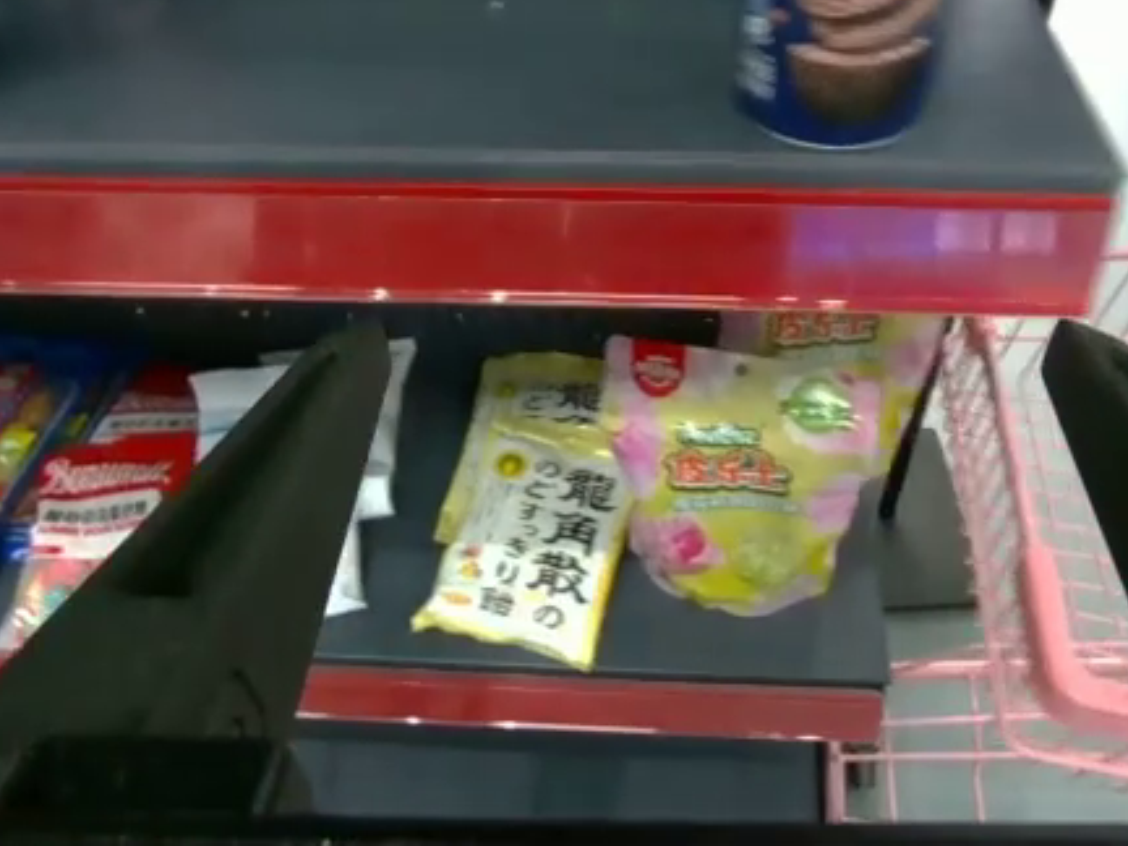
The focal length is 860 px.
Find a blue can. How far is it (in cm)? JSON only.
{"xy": [847, 14], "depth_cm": 24.2}
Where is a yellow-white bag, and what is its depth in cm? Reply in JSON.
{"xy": [533, 547], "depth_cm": 62.0}
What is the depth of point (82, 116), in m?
0.303
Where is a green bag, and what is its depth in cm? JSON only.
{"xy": [768, 484], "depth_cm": 52.8}
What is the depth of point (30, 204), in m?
0.285
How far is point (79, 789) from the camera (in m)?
0.061
